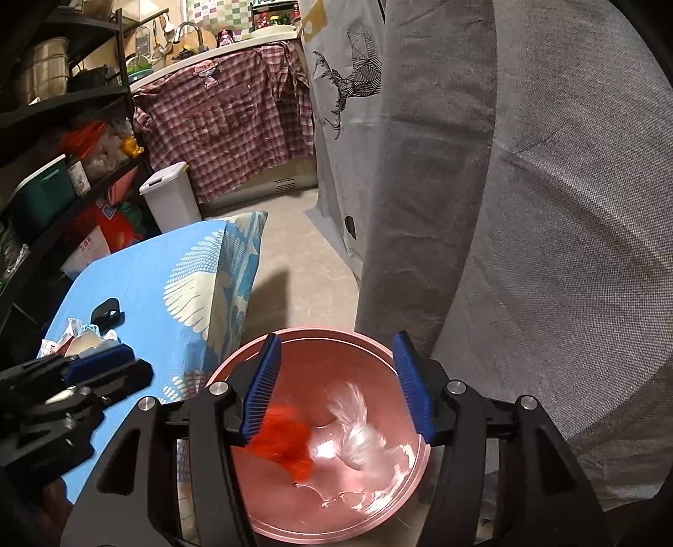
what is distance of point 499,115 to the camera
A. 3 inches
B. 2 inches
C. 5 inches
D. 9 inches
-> C. 5 inches
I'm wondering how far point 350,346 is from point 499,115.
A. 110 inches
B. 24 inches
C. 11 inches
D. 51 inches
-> C. 11 inches
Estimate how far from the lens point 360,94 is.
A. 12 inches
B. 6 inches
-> A. 12 inches
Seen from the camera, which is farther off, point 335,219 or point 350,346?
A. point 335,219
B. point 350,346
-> A. point 335,219
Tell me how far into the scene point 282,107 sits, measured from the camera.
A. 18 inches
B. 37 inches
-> B. 37 inches
